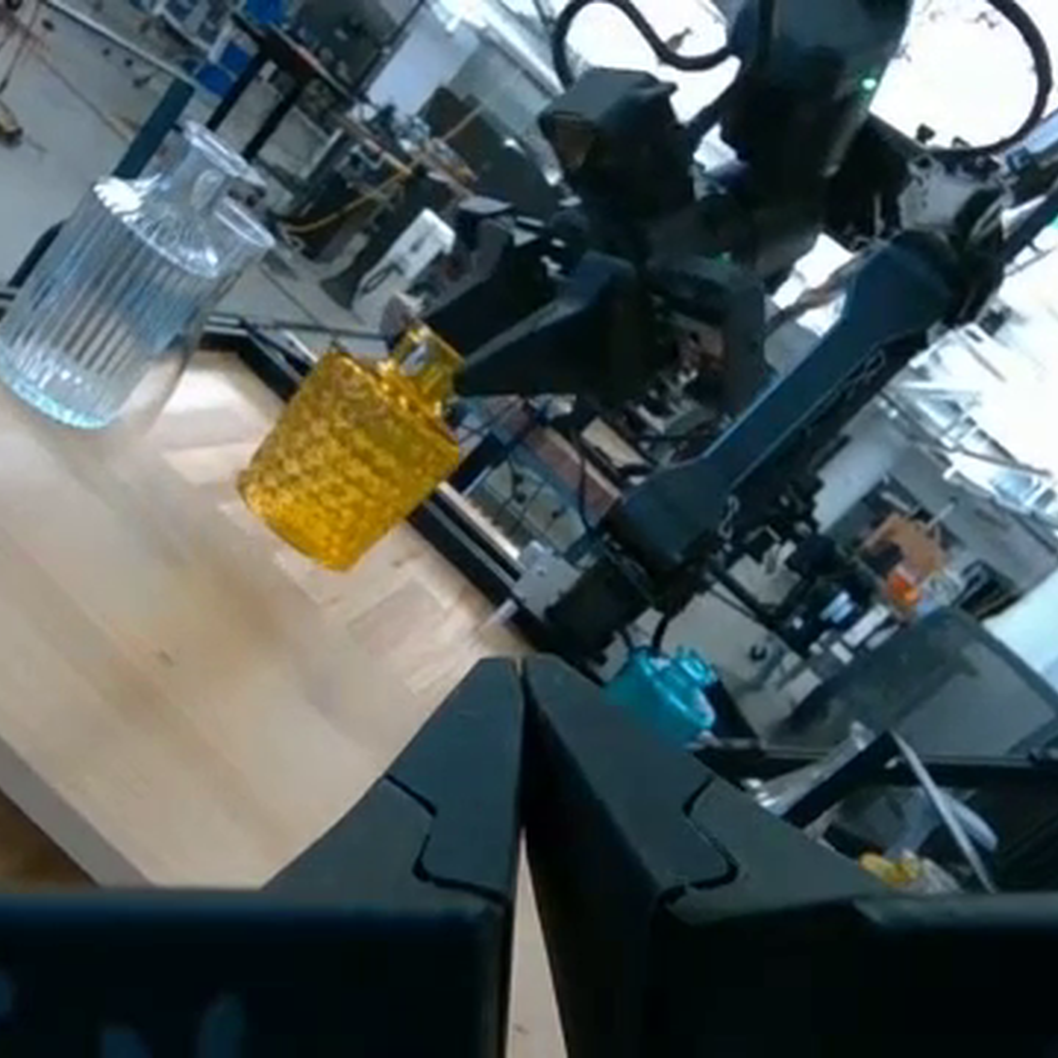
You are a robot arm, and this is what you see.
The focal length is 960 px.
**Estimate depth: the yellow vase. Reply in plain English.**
Maybe 0.390 meters.

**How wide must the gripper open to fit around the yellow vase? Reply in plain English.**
It measures about 0.070 meters.

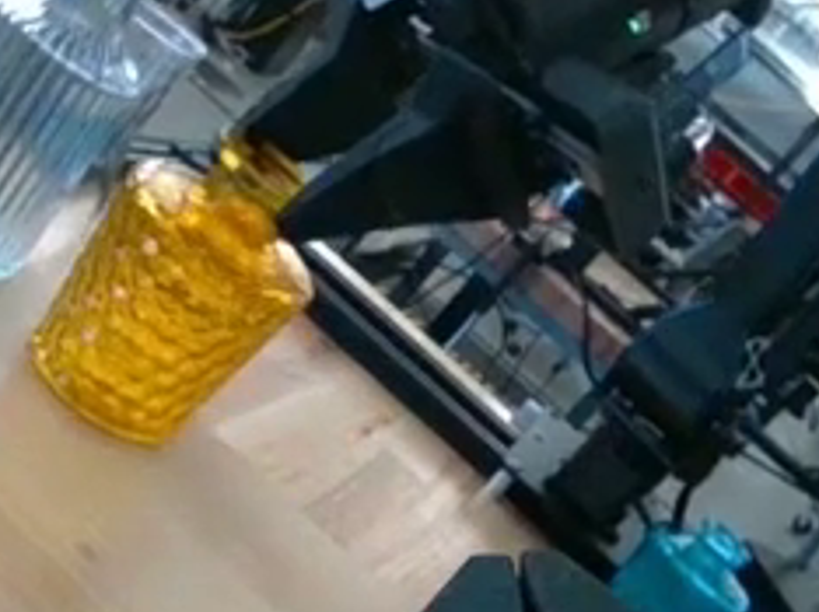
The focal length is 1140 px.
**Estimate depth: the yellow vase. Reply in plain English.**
Maybe 0.365 meters.

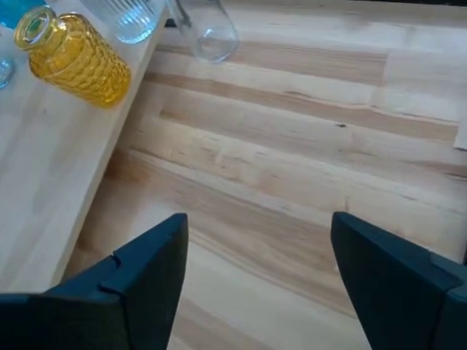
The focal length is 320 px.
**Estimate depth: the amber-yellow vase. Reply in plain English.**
Maybe 0.295 meters.

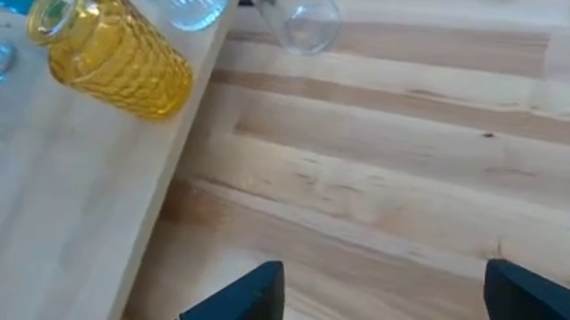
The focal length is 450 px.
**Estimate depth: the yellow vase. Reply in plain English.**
Maybe 0.295 meters.

